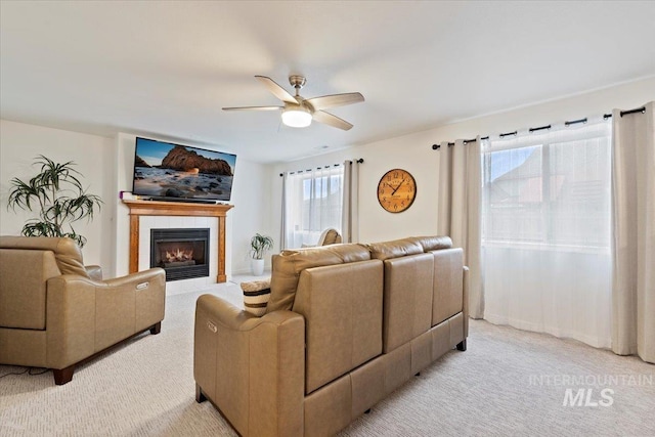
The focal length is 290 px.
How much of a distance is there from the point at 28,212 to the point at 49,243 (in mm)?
2919

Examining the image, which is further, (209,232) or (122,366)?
(209,232)

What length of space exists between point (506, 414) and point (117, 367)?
2.89 m

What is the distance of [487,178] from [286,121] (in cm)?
256

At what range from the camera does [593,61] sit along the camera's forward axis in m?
2.39

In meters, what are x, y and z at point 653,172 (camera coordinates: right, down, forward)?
(2.78, -0.39, 2.51)

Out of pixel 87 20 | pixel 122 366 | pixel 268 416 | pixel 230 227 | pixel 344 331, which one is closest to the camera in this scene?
pixel 268 416

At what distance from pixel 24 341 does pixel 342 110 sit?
354cm

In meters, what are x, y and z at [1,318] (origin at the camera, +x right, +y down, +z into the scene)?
(-2.46, 0.76, 2.21)

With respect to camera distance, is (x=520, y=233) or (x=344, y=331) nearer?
(x=344, y=331)

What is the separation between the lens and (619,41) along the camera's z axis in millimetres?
2109

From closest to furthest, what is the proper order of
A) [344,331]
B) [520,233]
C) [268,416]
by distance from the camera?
[268,416] → [344,331] → [520,233]

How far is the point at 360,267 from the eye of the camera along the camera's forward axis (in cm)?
171

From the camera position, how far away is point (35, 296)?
2150 millimetres

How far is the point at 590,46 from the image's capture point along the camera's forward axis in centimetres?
217

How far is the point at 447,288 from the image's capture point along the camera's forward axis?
2.53 metres

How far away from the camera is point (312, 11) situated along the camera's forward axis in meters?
1.83

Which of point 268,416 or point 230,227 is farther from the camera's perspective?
point 230,227

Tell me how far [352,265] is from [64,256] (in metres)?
2.18

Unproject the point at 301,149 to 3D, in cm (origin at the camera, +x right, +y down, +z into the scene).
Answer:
(-49, -128, 547)

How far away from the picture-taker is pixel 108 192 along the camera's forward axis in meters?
4.77

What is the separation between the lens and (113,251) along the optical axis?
4.68m

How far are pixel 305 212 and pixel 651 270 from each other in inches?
190
